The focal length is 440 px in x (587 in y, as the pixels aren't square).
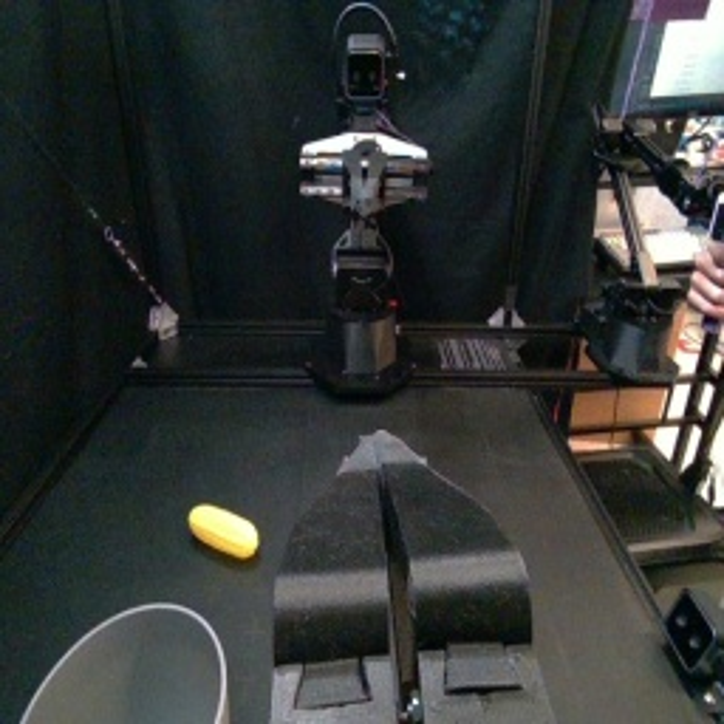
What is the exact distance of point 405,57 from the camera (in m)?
0.923
